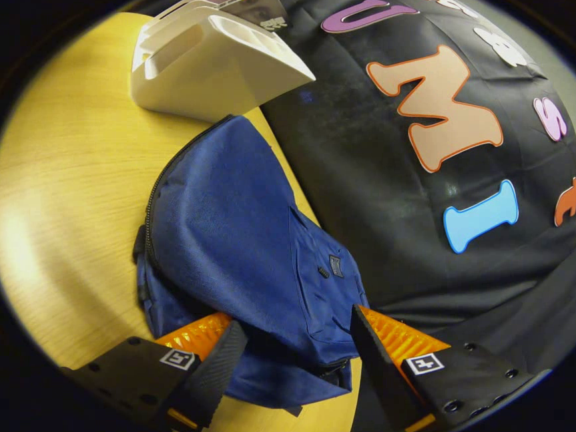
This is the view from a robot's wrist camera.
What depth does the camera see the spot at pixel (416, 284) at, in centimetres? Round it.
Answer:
Close to 59 cm.
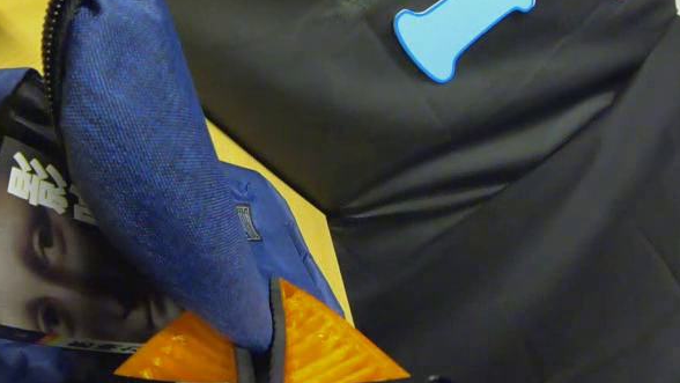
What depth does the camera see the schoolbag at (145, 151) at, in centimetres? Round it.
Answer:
Close to 7 cm.
